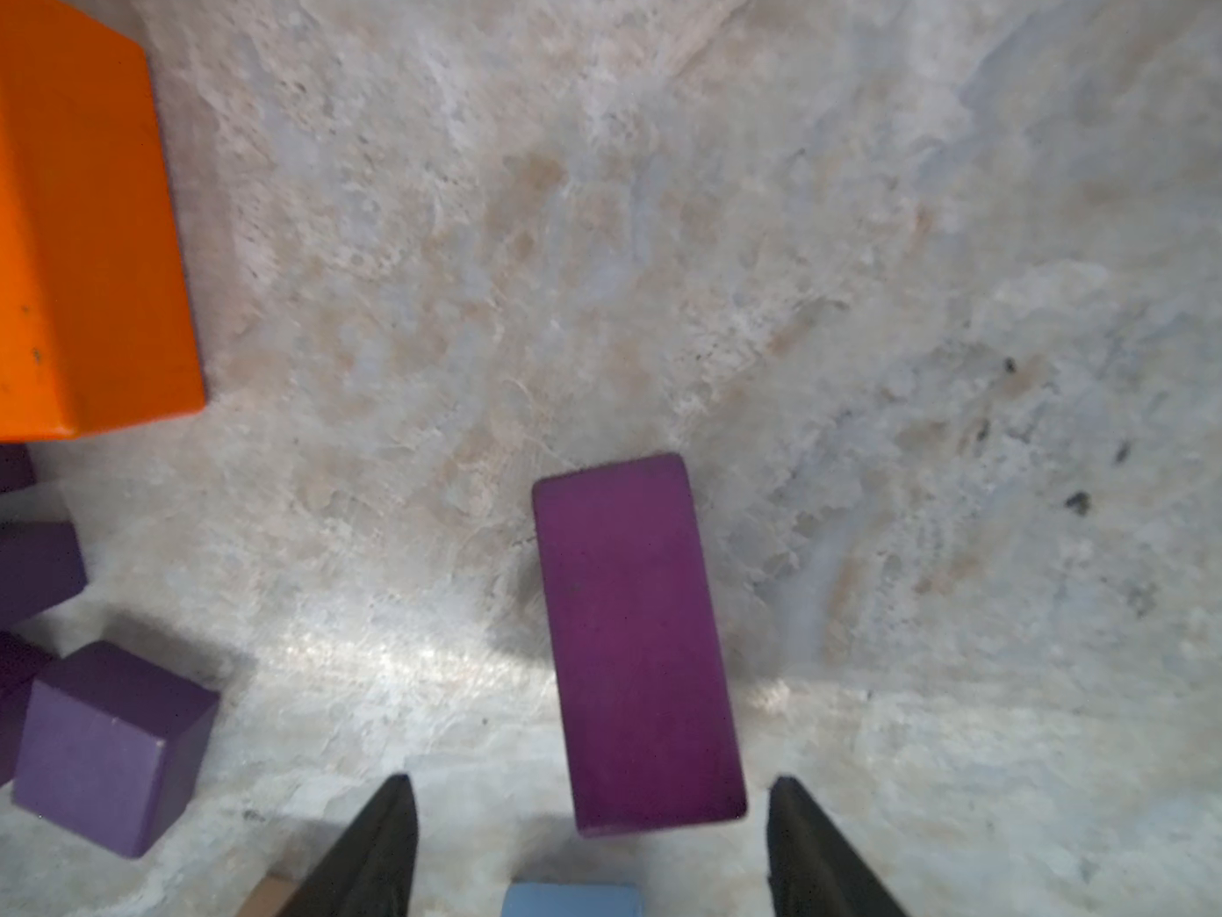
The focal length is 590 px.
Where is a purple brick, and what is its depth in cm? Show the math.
Position in the image: (634, 634)
Opposite edges: (554, 656), (717, 634)
Span in pixels = sqrt((717 - 554)^2 + (656 - 634)^2) = 164 px
True span ≈ 2.7 cm
Distance = focal length * true span / span in pixels = 590 * 2.7 / 164 = 9.7 cm
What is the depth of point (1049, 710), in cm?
11.4
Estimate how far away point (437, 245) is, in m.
0.103
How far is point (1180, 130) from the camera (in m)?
0.092
